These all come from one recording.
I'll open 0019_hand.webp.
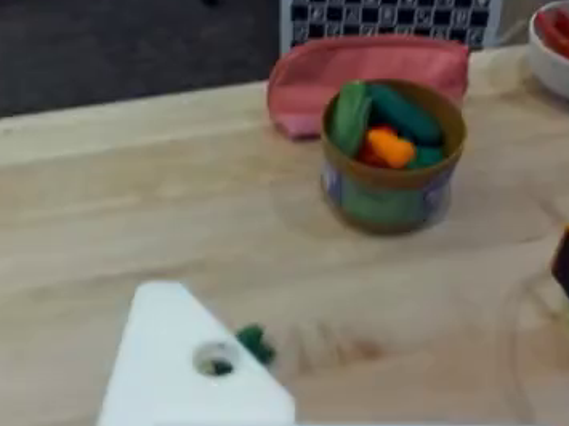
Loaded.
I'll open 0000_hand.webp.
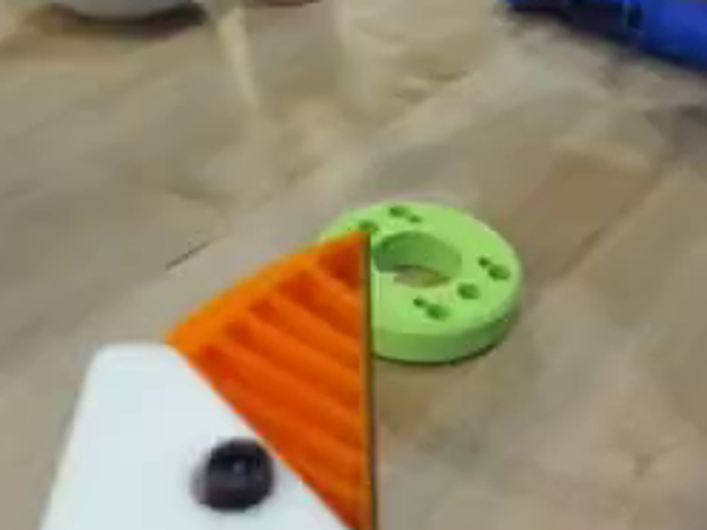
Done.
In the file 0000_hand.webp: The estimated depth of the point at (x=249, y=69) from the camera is 60.4 cm.
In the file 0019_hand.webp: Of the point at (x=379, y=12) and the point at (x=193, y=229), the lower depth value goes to the point at (x=193, y=229).
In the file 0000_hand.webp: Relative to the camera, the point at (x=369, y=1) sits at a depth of 68.9 cm.
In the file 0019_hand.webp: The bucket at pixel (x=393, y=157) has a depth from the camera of 54.7 cm.
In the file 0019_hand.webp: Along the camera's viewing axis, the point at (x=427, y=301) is 54.0 cm out.
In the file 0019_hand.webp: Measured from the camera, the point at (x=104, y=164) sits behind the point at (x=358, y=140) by 11.6 cm.
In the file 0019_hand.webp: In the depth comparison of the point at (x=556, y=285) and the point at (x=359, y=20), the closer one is the point at (x=556, y=285).
